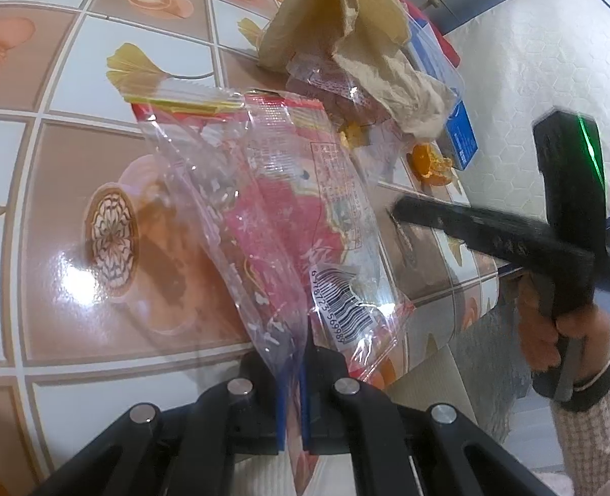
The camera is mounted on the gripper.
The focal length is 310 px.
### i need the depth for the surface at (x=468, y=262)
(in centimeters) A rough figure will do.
32 centimeters.

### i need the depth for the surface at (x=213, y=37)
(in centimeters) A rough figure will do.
19 centimeters.

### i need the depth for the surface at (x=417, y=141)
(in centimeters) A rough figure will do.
24 centimeters.

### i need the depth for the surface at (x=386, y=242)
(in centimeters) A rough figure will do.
22 centimeters.

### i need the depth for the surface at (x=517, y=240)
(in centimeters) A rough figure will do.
14 centimeters.

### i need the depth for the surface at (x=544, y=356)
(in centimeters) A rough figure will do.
17 centimeters.

